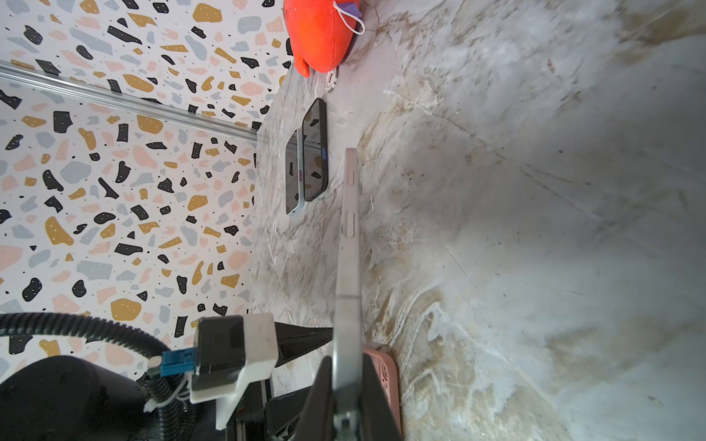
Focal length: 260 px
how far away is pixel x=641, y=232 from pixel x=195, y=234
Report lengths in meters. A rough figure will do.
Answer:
approximately 0.91 m
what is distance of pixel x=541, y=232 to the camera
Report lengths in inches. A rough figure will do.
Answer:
approximately 6 in
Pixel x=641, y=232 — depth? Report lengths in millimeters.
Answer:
approximately 117 mm
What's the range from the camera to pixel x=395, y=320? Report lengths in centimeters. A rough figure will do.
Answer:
approximately 24 cm
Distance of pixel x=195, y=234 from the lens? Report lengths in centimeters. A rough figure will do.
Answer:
approximately 78 cm
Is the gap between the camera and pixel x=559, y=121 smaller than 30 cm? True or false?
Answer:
true
